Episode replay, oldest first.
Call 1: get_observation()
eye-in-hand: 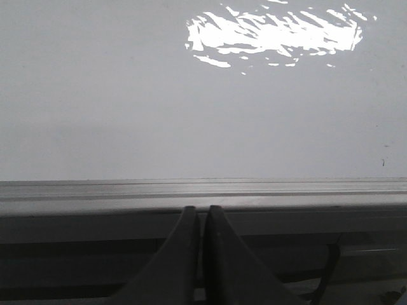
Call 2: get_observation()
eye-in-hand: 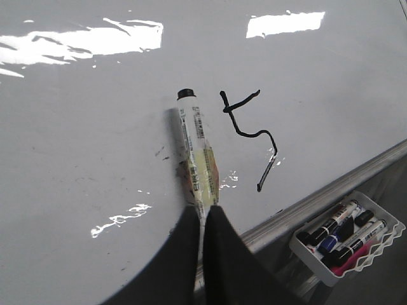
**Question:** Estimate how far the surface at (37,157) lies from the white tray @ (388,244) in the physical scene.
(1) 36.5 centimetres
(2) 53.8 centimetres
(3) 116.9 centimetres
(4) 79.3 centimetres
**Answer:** (2)

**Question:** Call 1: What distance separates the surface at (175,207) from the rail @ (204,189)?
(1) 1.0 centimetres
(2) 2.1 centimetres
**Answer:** (2)

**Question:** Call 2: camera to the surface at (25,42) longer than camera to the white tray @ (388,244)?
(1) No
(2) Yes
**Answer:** (1)

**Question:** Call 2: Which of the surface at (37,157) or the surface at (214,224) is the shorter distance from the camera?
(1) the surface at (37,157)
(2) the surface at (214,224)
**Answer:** (2)

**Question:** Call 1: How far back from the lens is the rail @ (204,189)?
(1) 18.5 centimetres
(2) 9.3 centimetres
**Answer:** (1)

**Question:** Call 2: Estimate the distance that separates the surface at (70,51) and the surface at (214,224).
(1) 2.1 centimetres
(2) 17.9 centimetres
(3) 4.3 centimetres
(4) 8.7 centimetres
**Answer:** (2)

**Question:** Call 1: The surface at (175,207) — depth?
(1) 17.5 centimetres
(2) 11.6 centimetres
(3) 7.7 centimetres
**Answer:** (1)

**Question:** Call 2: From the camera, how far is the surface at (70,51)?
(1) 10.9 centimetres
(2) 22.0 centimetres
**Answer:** (2)

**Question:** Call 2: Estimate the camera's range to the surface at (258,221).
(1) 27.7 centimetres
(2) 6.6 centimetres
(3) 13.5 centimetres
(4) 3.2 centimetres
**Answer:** (1)

